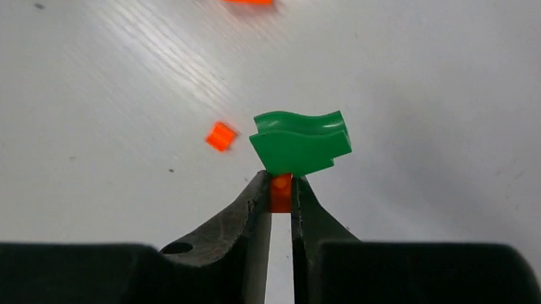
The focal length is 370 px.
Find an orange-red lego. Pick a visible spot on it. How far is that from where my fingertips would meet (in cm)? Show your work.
Where the fingertips would meet: pixel (281, 180), depth ~ 14.9 cm
Orange-red lego: pixel (222, 136), depth ~ 26.2 cm
Ahead = object depth - fingertip depth = 26.2 - 14.9 = 11.3 cm
Right of the fingertips ~ -4.6 cm
Down from the fingertips ~ -1.7 cm
Total distance = sqrt(ahead**2 + right**2 + down**2) = sqrt(11.3**2 + (-4.6)**2 + (-1.7)**2) = 12.3 cm
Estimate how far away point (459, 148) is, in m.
0.250
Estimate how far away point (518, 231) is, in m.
0.257
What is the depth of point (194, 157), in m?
0.272
